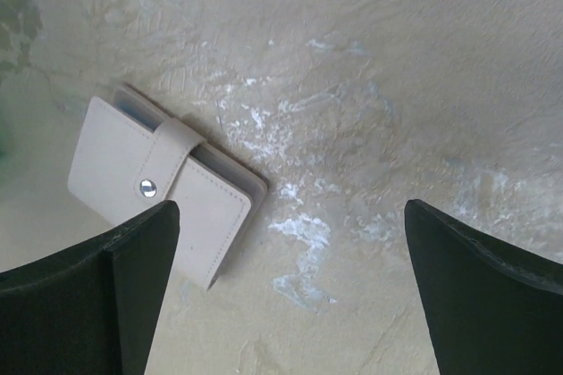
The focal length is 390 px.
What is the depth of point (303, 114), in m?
0.188
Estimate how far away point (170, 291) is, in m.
0.255
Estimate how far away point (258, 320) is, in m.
0.237
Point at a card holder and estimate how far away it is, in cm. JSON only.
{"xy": [123, 161], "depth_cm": 20.9}
